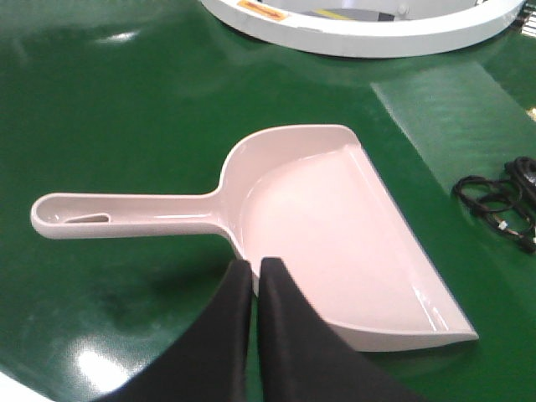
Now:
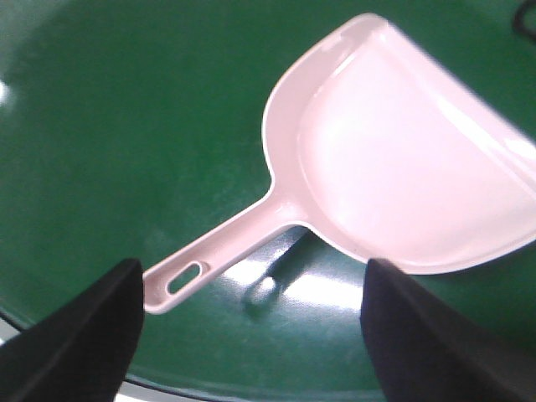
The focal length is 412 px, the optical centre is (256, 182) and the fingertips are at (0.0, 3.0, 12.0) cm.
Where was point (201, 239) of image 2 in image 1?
[126, 197]
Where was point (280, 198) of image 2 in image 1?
[214, 207]
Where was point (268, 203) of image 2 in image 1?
[200, 205]
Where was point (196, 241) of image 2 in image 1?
[120, 196]
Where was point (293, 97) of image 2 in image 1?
[265, 153]
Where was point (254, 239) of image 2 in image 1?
[173, 220]
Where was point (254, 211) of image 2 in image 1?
[185, 203]
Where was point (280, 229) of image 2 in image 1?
[202, 224]
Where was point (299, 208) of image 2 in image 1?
[226, 224]
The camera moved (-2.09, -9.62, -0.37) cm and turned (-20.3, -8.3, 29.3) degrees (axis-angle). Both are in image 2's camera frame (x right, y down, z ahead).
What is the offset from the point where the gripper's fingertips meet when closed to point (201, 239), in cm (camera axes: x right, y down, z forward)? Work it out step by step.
Same point in image 1: (126, 197)
Lens distortion: small
Corrected for the turn = (126, 197) rotated by (20.3, 8.3, -29.3) degrees = (172, 103)
Disparity in y = 103 − 239 = -136 px
Pixels from centre = 103 − 182 = -79 px
Depth = (focal length × move down − pixels from centre × move ahead) / disparity = (412 × (-9.62) − (-79) × (-0.37)) / (-136) = (-3963.44 − 29.23) / (-136) = -3992.67 / (-136) = 29.4 cm
Right of the camera = (x − centre x) × depth / focal length = (201 − 256) × 29.4 / 412 = -3.9 cm
Down from the camera = (y − centre y) × depth / focal length = (239 − 182) × 29.4 / 412 = 4.1 cm
From the fingertips = (right, down, depth) − fingertips = (-3.9, 4.1, 29.4) − (0.0, 3.0, 12.0) = (-3.9, 1.1, 17.4) cm
Would the fingertips close on that exact spot? no
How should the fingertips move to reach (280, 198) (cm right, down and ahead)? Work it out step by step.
Same point in image 1: (214, 207)
Lens distortion: small
Corrected for the turn = (214, 207) rotated by (20.3, 8.3, -29.3) degrees = (252, 67)
Disparity in y = 67 − 198 = -131 px
Pixels from centre = 67 − 182 = -115 px
Depth = (focal length × move down − pixels from centre × move ahead) / disparity = (412 × (-9.62) − (-115) × (-0.37)) / (-131) = (-3963.44 − 42.55) / (-131) = -4005.99 / (-131) = 30.6 cm
Right of the camera = (x − centre x) × depth / focal length = (280 − 256) × 30.6 / 412 = 1.8 cm
Down from the camera = (y − centre y) × depth / focal length = (198 − 182) × 30.6 / 412 = 1.2 cm
From the fingertips = (right, down, depth) − fingertips = (1.8, 1.2, 30.6) − (0.0, 3.0, 12.0) = (1.8, -1.8, 18.6) cm
Would the fingertips close on that exact spot? no
